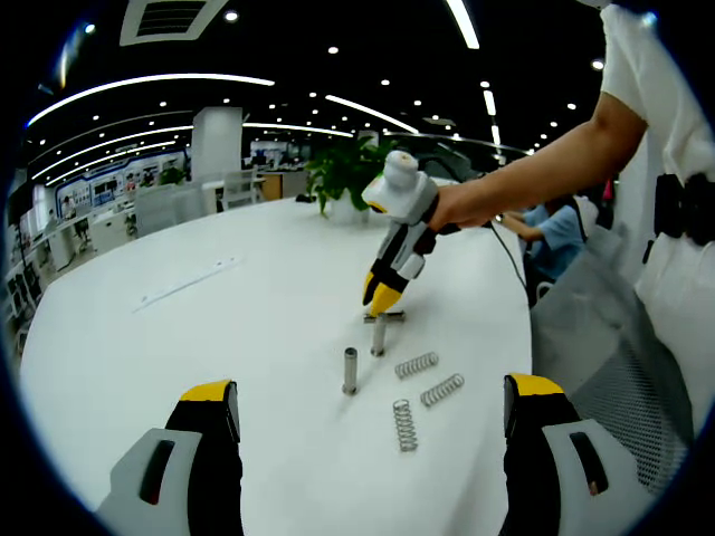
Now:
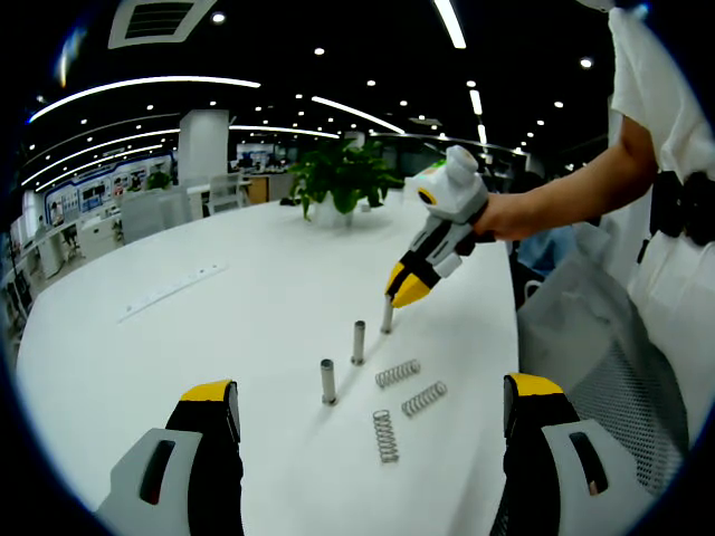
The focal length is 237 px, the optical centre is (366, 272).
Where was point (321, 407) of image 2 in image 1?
[340, 396]
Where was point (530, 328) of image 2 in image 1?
[541, 329]
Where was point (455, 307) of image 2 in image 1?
[470, 304]
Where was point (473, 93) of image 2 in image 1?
[486, 93]
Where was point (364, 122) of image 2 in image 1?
[378, 121]
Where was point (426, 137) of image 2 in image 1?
[439, 137]
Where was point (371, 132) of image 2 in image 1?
[385, 131]
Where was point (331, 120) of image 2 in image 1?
[345, 118]
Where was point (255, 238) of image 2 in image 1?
[272, 233]
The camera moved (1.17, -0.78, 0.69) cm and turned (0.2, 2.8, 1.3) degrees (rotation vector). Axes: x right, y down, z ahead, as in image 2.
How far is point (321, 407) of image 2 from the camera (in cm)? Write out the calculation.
Same point in image 1: (340, 396)
Lens distortion: too large to triangulate
Estimated depth ≈ 20.7 cm
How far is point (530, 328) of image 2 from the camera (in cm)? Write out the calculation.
Same point in image 1: (541, 329)
Lens distortion: too large to triangulate
Estimated depth ≈ 32.4 cm
